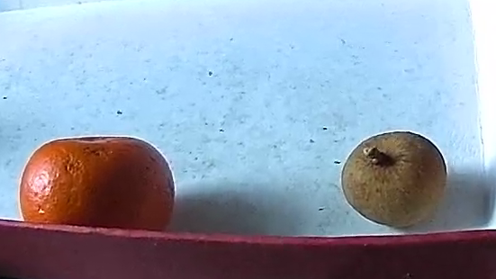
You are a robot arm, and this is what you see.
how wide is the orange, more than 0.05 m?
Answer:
nope
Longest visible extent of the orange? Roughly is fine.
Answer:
approximately 0.04 m
